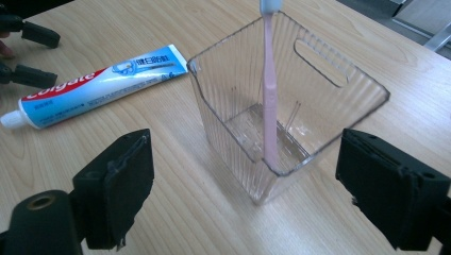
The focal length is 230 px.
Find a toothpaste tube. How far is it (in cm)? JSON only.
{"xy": [66, 100], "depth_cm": 25.6}
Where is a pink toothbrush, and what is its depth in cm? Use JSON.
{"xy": [269, 117], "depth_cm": 19.9}
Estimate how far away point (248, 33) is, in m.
0.194
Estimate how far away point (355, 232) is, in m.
0.208
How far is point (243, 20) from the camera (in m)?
0.369
